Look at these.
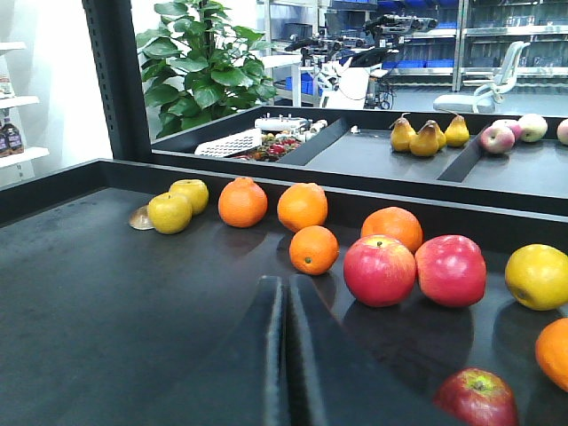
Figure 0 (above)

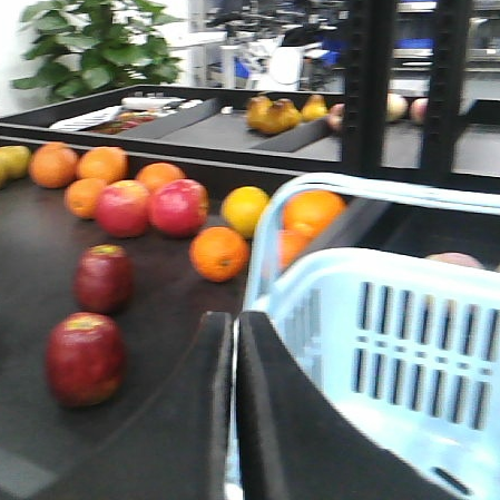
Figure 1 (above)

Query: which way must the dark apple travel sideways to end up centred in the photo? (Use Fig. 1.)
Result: right
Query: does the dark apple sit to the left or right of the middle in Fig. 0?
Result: right
